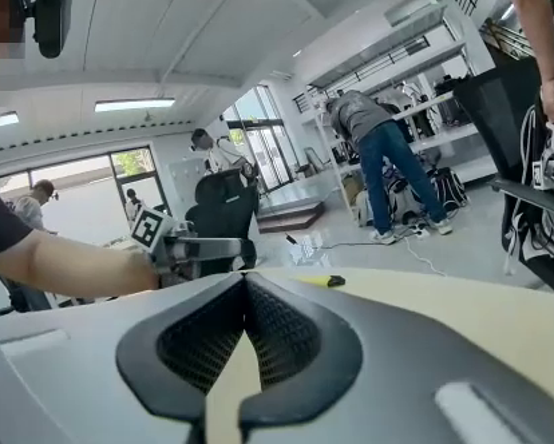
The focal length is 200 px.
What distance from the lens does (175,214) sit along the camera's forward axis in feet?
13.100

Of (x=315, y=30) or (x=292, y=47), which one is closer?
(x=315, y=30)

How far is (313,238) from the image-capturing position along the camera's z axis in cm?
249.9

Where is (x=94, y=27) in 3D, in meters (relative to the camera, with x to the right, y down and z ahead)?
(-1.651, -1.717, 0.821)

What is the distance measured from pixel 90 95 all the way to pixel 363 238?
12.650ft

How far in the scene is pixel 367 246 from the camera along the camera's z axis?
5.969 ft

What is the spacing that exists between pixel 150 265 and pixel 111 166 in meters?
4.408

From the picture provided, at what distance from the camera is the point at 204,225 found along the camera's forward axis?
1.069 metres

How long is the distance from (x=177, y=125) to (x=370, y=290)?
16.299 ft

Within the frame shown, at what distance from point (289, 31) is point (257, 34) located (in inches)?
21.63

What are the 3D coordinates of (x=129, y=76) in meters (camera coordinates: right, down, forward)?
(-1.836, -1.760, 1.670)

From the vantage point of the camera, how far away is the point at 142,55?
1525 millimetres

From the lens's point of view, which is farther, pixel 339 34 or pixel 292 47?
pixel 339 34

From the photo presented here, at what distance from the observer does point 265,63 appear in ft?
8.732

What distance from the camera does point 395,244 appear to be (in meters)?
1.650

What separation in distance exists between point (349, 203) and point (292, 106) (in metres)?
3.708

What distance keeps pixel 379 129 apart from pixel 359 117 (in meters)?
0.192

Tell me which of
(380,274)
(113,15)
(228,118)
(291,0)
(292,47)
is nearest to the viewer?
(380,274)

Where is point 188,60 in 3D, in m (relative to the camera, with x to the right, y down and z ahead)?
(-1.180, -2.180, 2.010)

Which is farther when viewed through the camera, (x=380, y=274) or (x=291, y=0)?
(x=291, y=0)

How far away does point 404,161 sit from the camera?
143.3 cm

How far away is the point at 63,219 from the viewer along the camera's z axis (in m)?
2.597

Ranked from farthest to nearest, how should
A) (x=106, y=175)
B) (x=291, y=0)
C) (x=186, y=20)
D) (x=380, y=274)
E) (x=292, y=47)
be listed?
(x=106, y=175), (x=292, y=47), (x=291, y=0), (x=186, y=20), (x=380, y=274)
